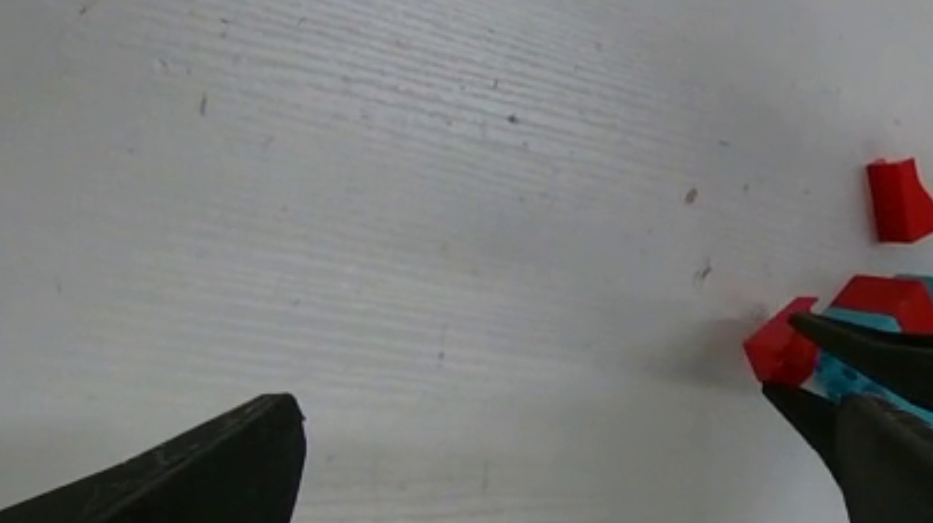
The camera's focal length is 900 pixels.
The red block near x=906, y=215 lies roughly 23.4 cm from the fingertips.
